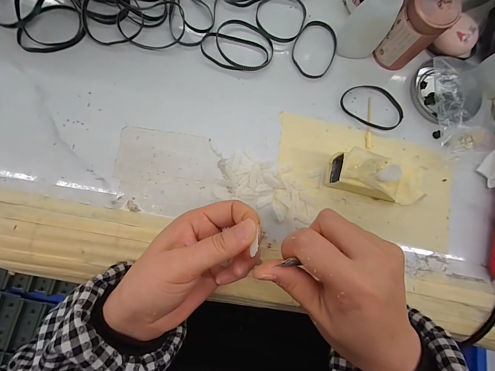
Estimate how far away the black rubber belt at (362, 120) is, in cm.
26.5
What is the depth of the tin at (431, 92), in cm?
26.3
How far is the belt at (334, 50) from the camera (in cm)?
26.6
